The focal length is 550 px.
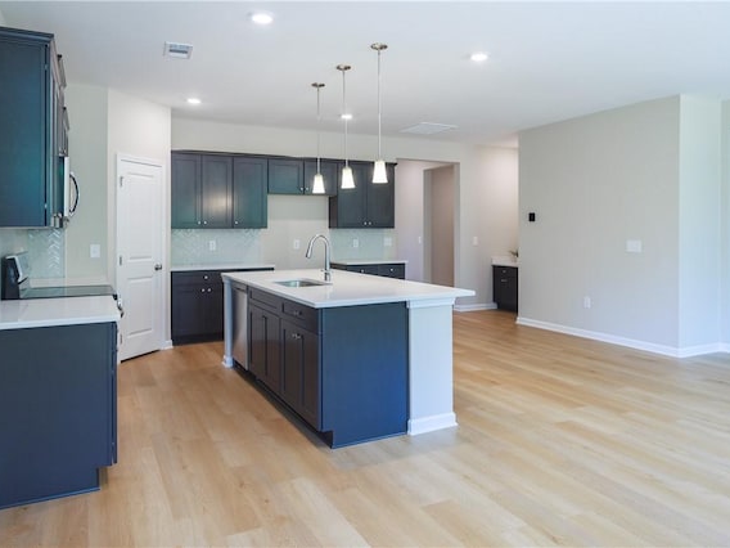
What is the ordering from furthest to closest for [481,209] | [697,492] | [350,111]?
1. [481,209]
2. [350,111]
3. [697,492]

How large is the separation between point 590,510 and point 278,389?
2158 millimetres

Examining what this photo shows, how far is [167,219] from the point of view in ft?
19.8

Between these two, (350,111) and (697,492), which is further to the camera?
(350,111)

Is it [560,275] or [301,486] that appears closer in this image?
[301,486]

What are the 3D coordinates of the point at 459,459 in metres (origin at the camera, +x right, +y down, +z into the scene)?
(0.52, 1.03, 3.05)

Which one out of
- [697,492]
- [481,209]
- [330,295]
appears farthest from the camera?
[481,209]

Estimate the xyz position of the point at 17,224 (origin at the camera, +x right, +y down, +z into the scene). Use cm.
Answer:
(-165, -23, 259)

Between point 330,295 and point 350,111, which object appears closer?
point 330,295

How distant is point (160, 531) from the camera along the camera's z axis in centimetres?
229

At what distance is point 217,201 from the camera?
6581mm

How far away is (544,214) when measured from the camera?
7.17 meters

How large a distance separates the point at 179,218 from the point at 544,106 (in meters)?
4.27

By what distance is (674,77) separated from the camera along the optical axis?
4954 millimetres

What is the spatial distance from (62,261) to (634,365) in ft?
17.6

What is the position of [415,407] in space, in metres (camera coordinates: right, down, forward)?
(0.32, 0.84, 3.49)

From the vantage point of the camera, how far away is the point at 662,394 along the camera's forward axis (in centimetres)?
430

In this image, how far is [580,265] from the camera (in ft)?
21.8

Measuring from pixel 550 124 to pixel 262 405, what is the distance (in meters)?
5.15

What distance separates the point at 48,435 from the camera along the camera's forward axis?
2569 millimetres

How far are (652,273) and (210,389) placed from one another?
4577 mm

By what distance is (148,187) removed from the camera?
5.77 meters

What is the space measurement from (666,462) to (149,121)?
17.8ft
